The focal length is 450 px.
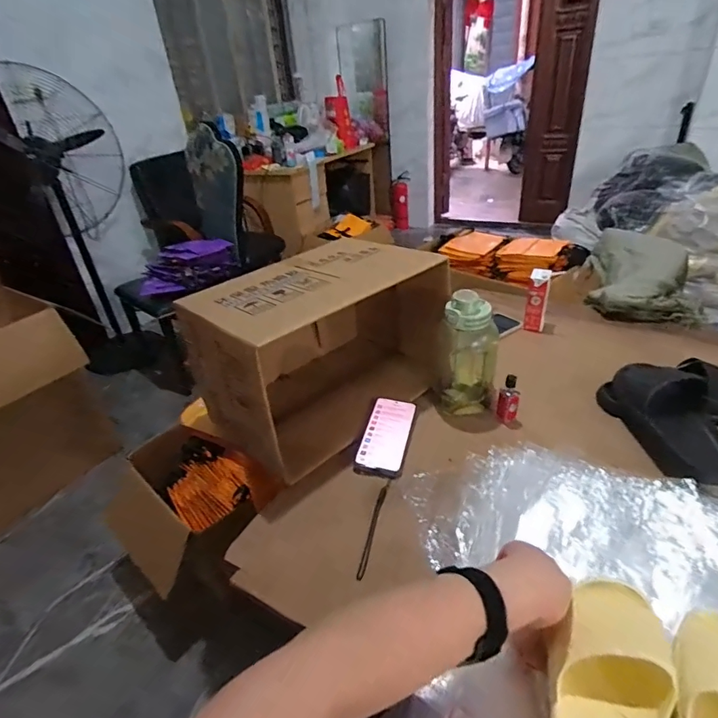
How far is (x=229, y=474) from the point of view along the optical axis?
56.37 inches

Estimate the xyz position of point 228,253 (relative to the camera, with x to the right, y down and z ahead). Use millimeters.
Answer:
(-629, -506, 2155)

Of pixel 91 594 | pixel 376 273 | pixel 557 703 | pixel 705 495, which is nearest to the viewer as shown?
pixel 557 703

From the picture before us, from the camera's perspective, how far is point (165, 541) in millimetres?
1383

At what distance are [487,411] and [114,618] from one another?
1227 millimetres

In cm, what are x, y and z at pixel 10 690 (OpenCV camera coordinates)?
(-91.0, 86.7, 117.3)

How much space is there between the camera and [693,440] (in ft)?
2.205

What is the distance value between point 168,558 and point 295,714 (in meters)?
1.288

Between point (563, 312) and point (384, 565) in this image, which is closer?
point (384, 565)

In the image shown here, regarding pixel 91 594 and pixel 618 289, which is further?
pixel 91 594

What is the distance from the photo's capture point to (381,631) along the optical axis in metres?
0.330

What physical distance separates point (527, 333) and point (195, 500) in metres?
1.038

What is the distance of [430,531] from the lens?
0.621m

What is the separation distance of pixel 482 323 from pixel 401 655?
0.520 metres

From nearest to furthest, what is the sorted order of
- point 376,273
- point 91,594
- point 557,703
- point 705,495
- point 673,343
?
point 557,703 < point 705,495 < point 376,273 < point 673,343 < point 91,594

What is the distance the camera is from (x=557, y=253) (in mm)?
2388

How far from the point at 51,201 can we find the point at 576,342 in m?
2.150

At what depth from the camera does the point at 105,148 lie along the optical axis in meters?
1.948

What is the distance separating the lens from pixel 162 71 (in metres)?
2.345

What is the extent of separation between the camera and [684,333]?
1.061 metres

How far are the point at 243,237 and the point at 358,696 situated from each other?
2.383 meters

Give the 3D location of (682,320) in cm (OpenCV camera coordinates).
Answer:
(78.1, -9.3, 108.2)

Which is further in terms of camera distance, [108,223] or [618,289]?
[108,223]
